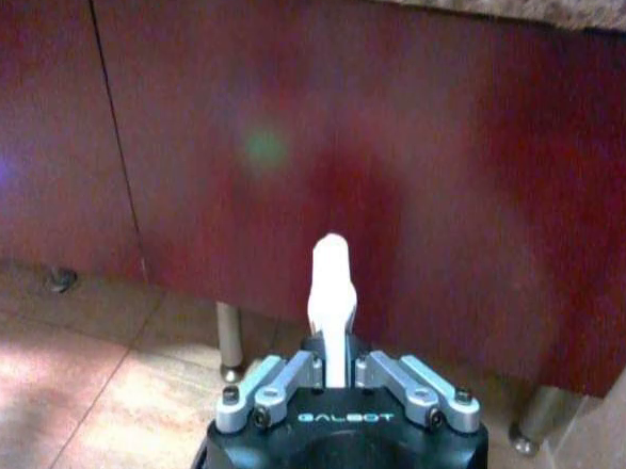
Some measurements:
> I want to know how far the spot at (x=307, y=73) is from the camera. Answer in millimeters. Leave out the unit.
431
> What's the camera depth reading for the spot at (x=272, y=284)? Answer in millimeters. Leave out the unit.
588
> The spot at (x=272, y=284) from the spot at (x=111, y=427), distance? Answer in millimeters. Leave out the unit.
416
> What distance is the spot at (x=336, y=68) from the camera at? Answer in millimeters. Leave out the unit.
423
